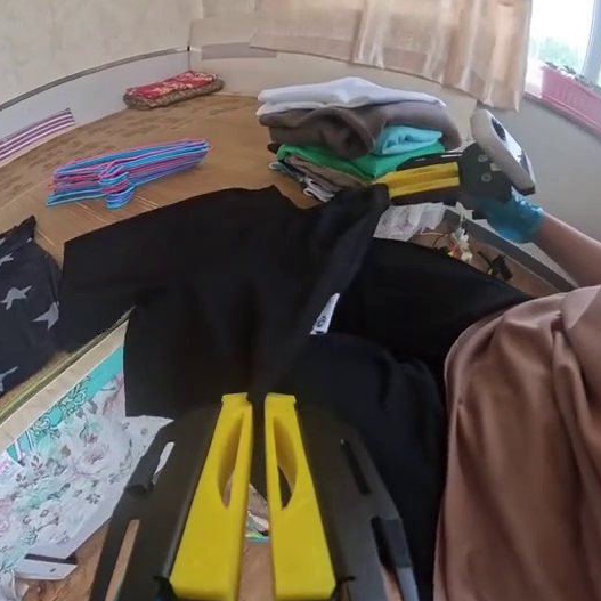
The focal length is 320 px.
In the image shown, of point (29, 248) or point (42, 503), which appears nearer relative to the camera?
point (42, 503)

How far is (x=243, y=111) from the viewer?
165.3 cm

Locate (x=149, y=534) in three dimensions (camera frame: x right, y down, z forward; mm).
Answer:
(-34, 51, 54)

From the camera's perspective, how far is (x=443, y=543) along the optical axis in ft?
0.657

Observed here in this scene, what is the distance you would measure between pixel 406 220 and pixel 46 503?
143.4cm

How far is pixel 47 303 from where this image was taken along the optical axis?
0.521 meters

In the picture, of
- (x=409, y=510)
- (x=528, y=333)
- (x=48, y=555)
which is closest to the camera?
(x=409, y=510)

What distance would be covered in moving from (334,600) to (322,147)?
78.7 cm

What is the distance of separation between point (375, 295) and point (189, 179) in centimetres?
72.2

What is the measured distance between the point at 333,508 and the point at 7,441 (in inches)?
20.96

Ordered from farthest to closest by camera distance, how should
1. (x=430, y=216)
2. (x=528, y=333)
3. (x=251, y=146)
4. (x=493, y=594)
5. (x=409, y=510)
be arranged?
1. (x=430, y=216)
2. (x=251, y=146)
3. (x=528, y=333)
4. (x=409, y=510)
5. (x=493, y=594)

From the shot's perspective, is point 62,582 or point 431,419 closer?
point 431,419

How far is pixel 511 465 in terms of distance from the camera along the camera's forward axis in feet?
0.656

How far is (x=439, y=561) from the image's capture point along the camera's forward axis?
192 mm

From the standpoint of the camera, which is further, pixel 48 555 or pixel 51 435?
pixel 48 555

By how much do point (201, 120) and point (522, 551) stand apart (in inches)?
73.99

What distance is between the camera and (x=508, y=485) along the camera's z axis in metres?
0.192

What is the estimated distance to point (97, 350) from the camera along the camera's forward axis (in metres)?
0.446

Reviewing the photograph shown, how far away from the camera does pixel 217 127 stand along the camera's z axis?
55.35 inches

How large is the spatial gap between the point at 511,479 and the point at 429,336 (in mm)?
234

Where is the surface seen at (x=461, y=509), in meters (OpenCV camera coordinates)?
(0.139, 0.159, 0.209)

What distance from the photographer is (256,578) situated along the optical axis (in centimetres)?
64.9

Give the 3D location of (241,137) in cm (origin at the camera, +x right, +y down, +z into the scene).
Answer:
(-22.0, -67.6, 125.9)
